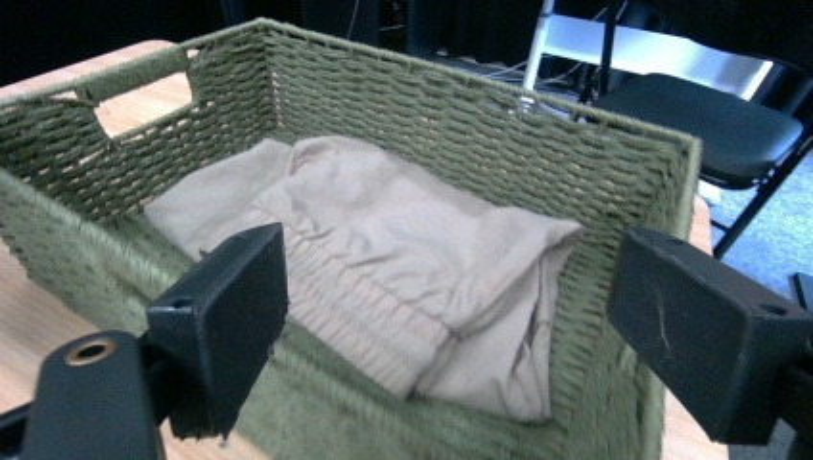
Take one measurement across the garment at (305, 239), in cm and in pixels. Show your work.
Actual size ≈ 29.8 cm
Opposite edges: (171, 188), (551, 333)
Size in pixels = sqrt((551 - 171)^2 + (333 - 188)^2) = 407 px
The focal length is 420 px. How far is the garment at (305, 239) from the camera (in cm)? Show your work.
Distance from the camera = focal length * actual size / size in pixels = 420 * 29.8 / 407 = 30.8 cm
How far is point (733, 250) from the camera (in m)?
1.271
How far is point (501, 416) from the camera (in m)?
0.245
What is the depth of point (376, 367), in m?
0.231
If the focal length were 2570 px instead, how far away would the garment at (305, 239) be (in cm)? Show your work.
Distance from the camera = focal length * actual size / size in pixels = 2570 * 29.8 / 407 = 188.2 cm
